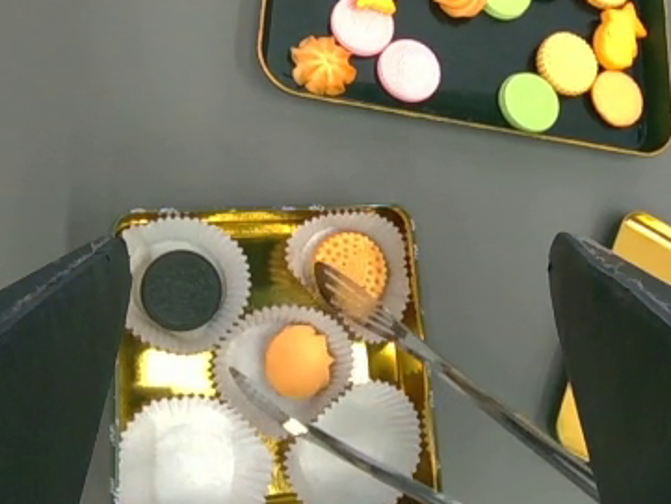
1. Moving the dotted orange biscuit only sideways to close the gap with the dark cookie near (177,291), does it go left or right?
left
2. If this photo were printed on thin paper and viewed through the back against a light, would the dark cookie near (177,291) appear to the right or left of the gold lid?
right
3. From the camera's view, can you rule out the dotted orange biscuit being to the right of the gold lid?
yes
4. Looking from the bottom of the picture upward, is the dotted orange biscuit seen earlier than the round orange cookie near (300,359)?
no
